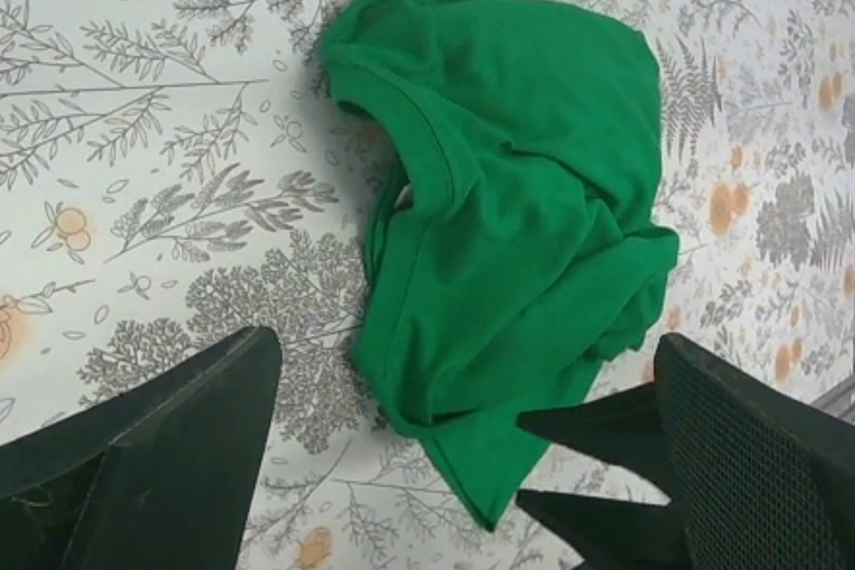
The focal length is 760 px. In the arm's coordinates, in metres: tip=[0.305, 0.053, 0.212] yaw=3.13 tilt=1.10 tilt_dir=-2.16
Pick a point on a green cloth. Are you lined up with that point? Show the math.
Green cloth: at (517, 273)
Spot straight below the gripper: (80, 289)
Offset right in the image ≈ 0.208 m
Offset up in the image ≈ -0.001 m
Image right, in the arm's axes = (cos(yaw), sin(yaw)) = (cos(3.13), sin(3.13)) = (-1.000, 0.012)
Image up, in the arm's axes = (-sin(yaw), cos(yaw)) = (-0.012, -1.000)
Move = offset right × image right + offset up × image up = 0.208 × (-1.000, 0.012) + (-0.001) × (-0.012, -1.000) = (-0.208, 0.003) m
Target = tip + move = (0.305, 0.053) + (-0.208, 0.003) = (0.097, 0.056) m
Distance to move = √((-0.208)² + 0.003²) = 0.208 m
Lined up (within 0.02 m)? 0.208 ≥ 0.02, so no
